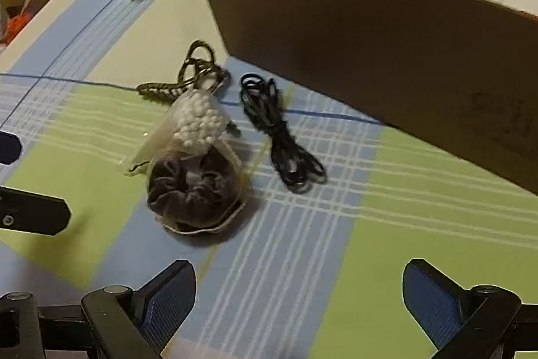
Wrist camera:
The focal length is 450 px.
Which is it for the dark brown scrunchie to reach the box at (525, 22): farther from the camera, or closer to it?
Closer

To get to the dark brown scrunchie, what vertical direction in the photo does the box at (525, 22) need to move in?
Down

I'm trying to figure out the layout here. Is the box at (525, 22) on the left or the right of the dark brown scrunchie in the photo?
Right

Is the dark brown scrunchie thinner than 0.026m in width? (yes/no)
No

